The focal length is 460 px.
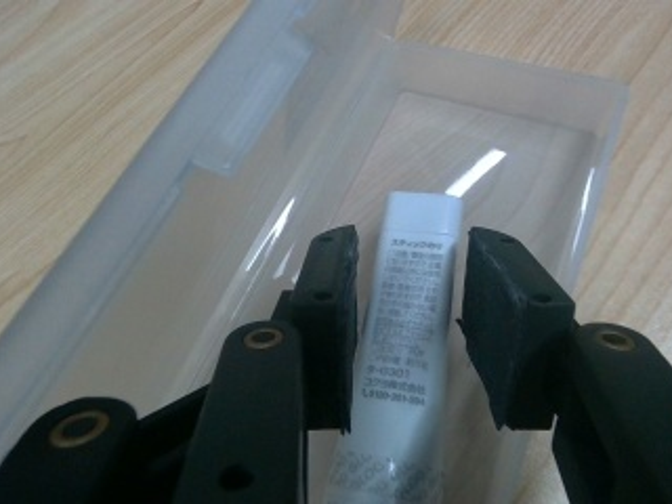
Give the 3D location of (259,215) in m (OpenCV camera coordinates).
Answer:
(-0.024, -0.012, 0.149)

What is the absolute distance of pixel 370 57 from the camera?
0.169 metres

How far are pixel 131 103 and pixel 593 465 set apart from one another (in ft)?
0.627

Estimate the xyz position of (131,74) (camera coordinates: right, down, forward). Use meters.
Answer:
(-0.083, -0.073, 0.192)

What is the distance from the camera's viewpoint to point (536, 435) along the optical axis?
0.105 metres

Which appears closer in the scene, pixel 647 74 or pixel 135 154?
pixel 647 74

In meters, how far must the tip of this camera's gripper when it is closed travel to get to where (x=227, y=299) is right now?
0.057

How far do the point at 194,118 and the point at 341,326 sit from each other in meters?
0.128

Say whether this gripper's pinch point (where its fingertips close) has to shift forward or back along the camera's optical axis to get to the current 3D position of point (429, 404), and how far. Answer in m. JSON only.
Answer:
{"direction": "back", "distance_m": 0.028}

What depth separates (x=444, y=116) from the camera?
0.494ft

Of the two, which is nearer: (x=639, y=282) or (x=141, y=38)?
(x=639, y=282)

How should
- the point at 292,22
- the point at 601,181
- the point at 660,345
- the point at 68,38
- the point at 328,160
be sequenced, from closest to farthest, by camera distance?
the point at 660,345
the point at 601,181
the point at 328,160
the point at 292,22
the point at 68,38

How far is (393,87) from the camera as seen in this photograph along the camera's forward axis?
160 mm

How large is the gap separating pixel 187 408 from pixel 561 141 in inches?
5.09

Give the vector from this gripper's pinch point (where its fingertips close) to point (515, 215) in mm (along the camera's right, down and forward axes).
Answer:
(35, -18, 18)

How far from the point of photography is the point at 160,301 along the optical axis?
144mm

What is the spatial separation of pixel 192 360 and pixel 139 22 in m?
0.158

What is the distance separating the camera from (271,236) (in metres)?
0.145

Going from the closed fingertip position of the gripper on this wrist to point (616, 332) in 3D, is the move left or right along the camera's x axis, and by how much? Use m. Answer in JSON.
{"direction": "right", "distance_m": 0.025}

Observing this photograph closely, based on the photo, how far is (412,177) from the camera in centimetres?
14.3

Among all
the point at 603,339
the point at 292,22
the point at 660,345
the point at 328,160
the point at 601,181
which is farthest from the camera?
the point at 292,22

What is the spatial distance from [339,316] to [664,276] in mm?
95

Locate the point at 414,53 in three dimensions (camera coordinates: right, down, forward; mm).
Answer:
(29, -73, 165)

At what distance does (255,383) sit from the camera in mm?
62

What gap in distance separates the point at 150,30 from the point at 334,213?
0.427 feet

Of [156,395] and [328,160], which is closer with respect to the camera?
[156,395]

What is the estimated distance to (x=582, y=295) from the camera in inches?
4.61
